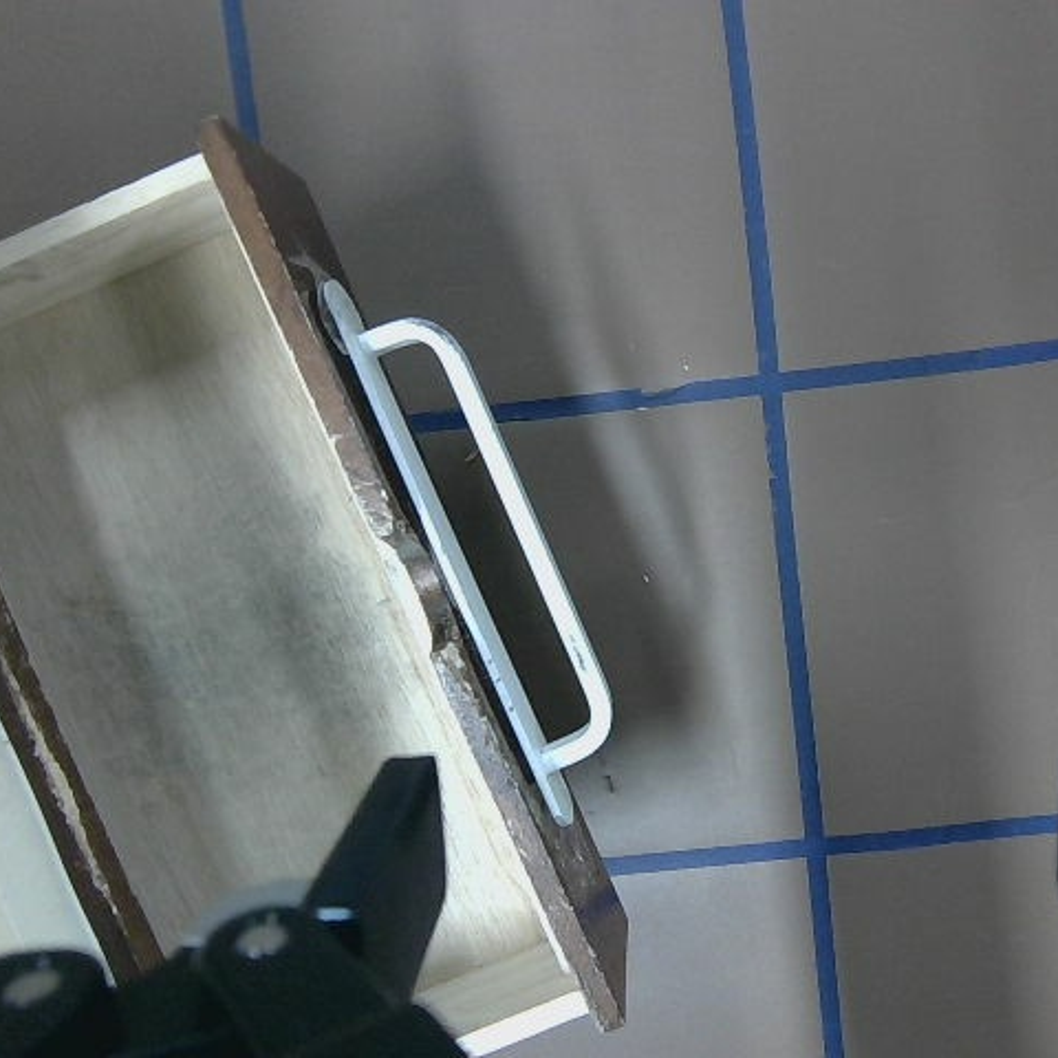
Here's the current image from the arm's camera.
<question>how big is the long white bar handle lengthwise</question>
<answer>16.4 cm, roughly.</answer>
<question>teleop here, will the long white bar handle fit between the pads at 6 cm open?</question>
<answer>yes</answer>
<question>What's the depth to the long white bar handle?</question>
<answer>Estimated at 34.7 cm.</answer>
